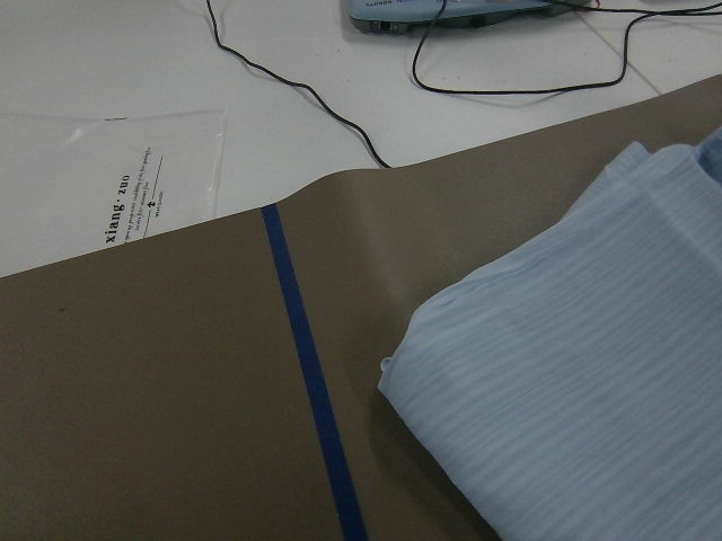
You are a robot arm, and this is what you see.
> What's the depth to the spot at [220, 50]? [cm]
64.5 cm.
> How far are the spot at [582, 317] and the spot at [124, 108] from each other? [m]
Best guess: 0.535 m.
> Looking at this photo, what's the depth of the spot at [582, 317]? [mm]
Depth: 279 mm.
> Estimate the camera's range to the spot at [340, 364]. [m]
Depth: 0.278 m.
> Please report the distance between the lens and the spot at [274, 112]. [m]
0.566 m, roughly.
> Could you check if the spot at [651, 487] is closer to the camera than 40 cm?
yes
